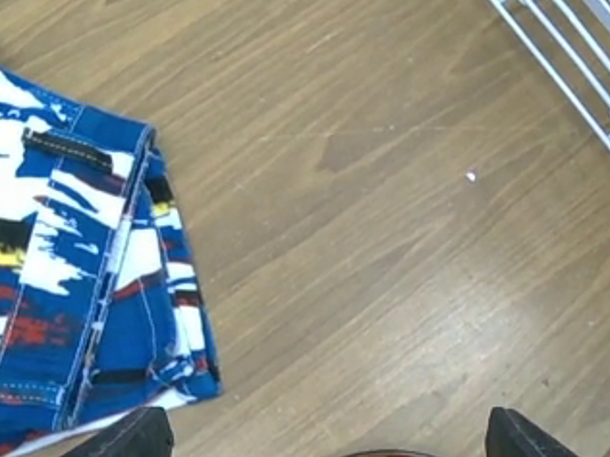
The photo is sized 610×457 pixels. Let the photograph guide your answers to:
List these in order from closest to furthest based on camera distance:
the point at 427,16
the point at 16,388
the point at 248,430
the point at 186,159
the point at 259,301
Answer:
1. the point at 16,388
2. the point at 248,430
3. the point at 259,301
4. the point at 186,159
5. the point at 427,16

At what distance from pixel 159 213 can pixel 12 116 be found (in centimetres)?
9.1

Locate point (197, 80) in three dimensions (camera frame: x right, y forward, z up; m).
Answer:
(-0.065, 0.487, 0.090)

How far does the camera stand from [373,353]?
424 millimetres

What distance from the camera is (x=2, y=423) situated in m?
0.372

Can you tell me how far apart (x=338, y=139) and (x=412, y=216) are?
6.6cm

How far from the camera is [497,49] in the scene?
495 millimetres

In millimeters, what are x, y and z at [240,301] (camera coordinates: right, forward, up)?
(-37, 435, -42)

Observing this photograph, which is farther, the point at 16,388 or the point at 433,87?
the point at 433,87

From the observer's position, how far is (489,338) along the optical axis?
427mm

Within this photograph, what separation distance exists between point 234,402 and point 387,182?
0.159 metres

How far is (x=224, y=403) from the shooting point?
0.414 m

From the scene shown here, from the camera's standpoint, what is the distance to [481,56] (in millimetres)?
493

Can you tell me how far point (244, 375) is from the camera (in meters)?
0.420

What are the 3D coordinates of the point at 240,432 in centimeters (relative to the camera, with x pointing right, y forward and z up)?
(-3.6, 40.8, -11.2)

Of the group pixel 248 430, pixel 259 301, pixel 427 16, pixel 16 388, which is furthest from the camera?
pixel 427 16

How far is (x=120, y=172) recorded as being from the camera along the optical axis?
0.432 m

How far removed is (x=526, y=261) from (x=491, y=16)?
0.167 meters

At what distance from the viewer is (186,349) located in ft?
1.348

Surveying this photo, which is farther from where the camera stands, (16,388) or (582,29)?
(582,29)

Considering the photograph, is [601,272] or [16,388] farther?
[601,272]

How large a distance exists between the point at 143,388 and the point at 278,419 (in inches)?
2.94

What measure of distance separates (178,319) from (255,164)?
107 mm
